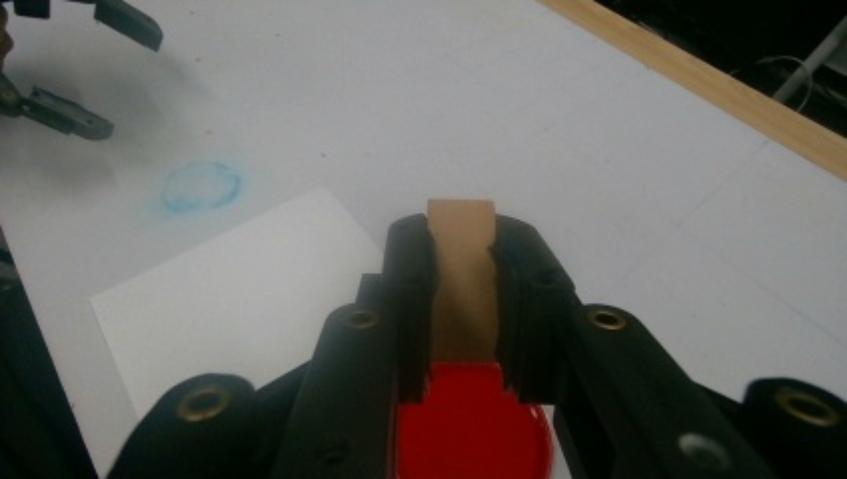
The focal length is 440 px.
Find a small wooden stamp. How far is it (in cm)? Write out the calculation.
Location: (460, 262)
Edge pixels: (461, 200), (464, 361)
Size in the image = sqrt((464 - 461)^2 + (361 - 200)^2) = 161 px
Actual size: about 3.8 cm
Distance from the camera = focal length * actual size / size in the image = 440 * 3.8 / 161 = 10.4 cm
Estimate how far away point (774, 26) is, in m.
1.365
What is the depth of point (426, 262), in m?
0.088
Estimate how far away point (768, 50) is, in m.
1.405
